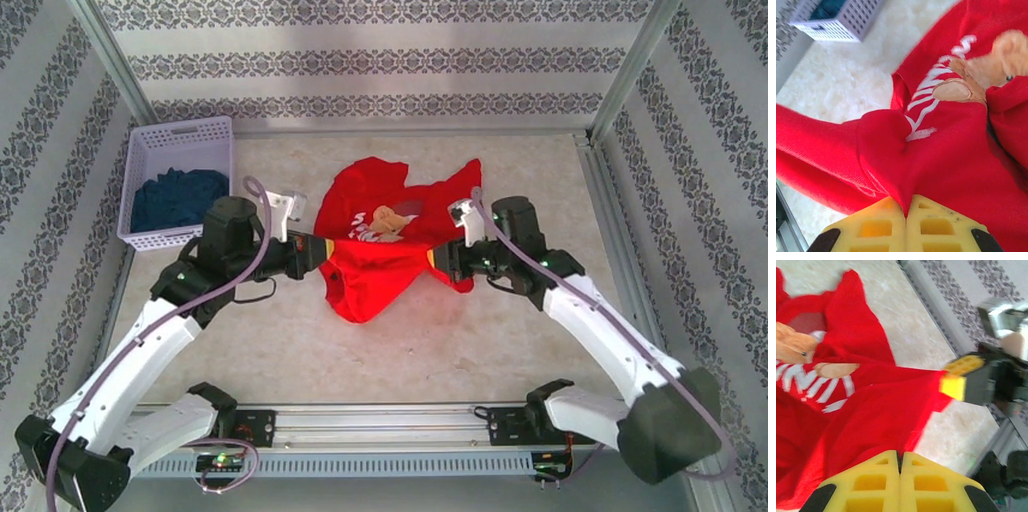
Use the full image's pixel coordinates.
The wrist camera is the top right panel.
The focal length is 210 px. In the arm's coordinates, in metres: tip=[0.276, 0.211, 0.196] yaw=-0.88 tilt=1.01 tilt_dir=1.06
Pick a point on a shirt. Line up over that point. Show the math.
Shirt: pixel (974, 157)
Where the gripper would land: (907, 206)
Gap right in the picture ≈ 0.019 m
Gap up in the picture ≈ 0.042 m
Picture right, in the arm's axes = (cos(yaw), sin(yaw)) = (cos(-0.88), sin(-0.88)) = (0.637, -0.771)
Picture up, in the arm's axes = (-sin(yaw), cos(yaw)) = (0.771, 0.637)
Move = gap right × picture right + gap up × picture up = 0.019 × (0.637, -0.771) + 0.042 × (0.771, 0.637) = (0.044, 0.012) m
Target = tip + move = (0.276, 0.211) + (0.044, 0.012) = (0.320, 0.223) m
Length of the move = √(0.044² + 0.012²) = 0.046 m
Lined up to begin with (within 0.02 m)? 0.046 ≥ 0.02, so no
